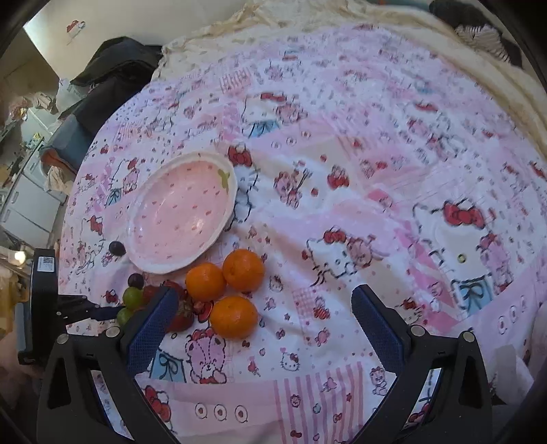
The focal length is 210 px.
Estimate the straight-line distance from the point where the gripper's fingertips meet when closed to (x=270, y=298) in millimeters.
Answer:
77

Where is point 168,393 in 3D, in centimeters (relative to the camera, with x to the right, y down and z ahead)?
(-10.5, 18.1, 15.7)

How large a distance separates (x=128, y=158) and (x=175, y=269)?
34.0cm

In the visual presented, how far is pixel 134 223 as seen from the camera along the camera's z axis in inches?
11.53

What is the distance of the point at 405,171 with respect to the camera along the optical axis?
0.200 m

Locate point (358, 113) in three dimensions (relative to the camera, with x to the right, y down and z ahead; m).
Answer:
(0.136, -0.166, 0.254)

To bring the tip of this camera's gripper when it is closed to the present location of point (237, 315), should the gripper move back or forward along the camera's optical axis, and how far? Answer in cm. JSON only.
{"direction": "forward", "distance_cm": 4.1}

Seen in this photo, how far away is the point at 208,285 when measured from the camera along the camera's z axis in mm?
201

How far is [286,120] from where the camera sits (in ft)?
0.965

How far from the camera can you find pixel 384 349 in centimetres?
6.6

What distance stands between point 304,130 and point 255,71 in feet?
0.927

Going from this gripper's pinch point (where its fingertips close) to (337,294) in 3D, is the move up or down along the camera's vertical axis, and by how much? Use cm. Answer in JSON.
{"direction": "down", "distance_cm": 2.4}

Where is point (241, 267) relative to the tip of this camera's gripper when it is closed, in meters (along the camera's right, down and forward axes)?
(-0.023, 0.001, 0.067)

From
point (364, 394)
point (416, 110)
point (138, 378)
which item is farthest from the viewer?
point (416, 110)

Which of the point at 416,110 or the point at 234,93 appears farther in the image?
the point at 234,93

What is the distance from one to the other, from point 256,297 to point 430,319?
0.168 m

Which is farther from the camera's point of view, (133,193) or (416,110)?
(133,193)

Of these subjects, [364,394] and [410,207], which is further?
[410,207]

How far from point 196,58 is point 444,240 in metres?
1.125

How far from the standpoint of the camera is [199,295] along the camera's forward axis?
0.202m

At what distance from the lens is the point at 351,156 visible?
0.763ft

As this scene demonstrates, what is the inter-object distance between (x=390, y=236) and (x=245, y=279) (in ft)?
0.467

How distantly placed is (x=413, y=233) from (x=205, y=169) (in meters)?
0.290

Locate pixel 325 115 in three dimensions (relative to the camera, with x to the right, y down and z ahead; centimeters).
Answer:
(9.0, -16.4, 27.1)

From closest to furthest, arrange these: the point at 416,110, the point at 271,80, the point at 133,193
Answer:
the point at 416,110 < the point at 133,193 < the point at 271,80

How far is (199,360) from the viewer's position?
0.176 m

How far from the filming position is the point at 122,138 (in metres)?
0.435
